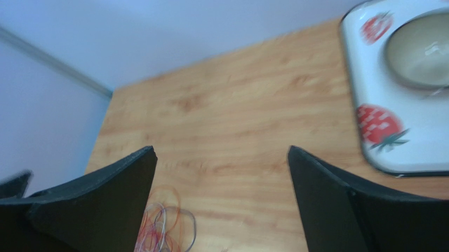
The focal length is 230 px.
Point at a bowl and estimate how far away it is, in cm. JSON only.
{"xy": [416, 48], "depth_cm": 35.5}
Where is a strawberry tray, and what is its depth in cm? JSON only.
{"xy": [401, 114], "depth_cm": 36.1}
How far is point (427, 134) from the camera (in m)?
0.334
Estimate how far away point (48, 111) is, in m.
0.782
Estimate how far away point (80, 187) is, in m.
0.082
